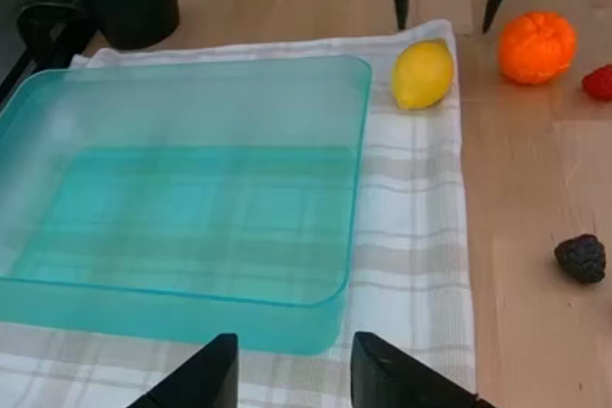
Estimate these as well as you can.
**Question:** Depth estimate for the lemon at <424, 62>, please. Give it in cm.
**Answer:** 35

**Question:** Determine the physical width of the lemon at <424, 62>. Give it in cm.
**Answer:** 4

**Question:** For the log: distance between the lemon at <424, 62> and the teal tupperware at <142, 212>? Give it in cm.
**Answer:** 22

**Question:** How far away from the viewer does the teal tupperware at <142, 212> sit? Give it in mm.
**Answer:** 361

